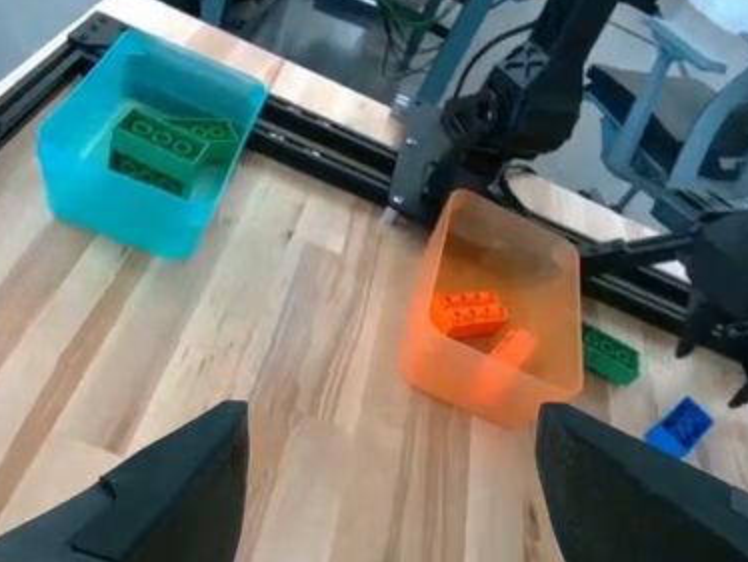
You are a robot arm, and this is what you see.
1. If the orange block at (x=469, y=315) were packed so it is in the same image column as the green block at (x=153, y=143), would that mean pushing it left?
yes
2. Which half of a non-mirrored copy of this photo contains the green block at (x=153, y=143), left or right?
left
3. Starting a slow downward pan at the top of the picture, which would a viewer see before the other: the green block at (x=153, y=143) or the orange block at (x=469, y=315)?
the green block
